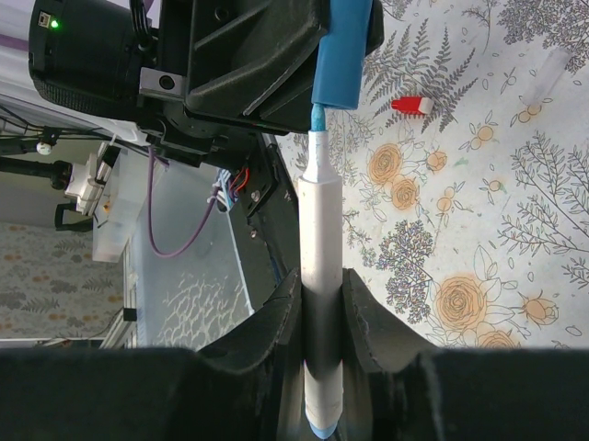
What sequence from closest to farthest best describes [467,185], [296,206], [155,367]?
[155,367]
[467,185]
[296,206]

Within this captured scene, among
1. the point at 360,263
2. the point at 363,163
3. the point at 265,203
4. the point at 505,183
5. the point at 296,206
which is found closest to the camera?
the point at 505,183

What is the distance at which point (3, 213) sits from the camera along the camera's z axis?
2.364 m

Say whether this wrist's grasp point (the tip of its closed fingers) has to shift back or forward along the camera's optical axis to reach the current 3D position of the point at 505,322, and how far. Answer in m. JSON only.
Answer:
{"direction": "forward", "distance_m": 0.100}

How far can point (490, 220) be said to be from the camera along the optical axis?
27.1 cm

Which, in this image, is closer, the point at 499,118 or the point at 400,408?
the point at 400,408

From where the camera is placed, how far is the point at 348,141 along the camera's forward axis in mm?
414

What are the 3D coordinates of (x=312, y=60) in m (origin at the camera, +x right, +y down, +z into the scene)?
(0.005, -0.047, 0.118)

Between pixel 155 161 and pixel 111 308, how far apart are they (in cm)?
163.9

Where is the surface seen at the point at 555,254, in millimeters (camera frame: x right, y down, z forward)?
(162, 21, 233)

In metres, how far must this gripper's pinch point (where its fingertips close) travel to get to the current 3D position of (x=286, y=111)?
0.067

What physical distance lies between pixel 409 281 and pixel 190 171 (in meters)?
0.543

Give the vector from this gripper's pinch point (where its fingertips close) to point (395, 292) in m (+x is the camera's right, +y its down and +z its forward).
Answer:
(0.073, 0.040, 0.177)

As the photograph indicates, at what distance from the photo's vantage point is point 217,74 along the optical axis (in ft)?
0.539

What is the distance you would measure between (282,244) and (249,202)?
97 mm

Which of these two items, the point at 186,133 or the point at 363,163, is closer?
the point at 186,133

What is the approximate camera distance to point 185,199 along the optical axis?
0.750 m

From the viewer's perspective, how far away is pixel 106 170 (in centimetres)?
135.8

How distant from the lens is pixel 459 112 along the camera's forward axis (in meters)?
0.311

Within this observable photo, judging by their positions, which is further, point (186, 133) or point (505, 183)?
point (186, 133)

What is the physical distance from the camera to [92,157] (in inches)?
55.95

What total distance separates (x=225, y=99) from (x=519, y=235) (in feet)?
0.687

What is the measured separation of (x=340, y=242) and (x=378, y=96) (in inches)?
12.28

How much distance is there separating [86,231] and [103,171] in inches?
54.34

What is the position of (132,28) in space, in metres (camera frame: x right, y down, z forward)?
(-0.089, -0.106, 0.227)

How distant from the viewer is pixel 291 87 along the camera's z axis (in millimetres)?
139

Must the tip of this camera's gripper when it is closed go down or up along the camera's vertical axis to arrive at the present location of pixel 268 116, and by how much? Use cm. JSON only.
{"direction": "up", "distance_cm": 6.4}
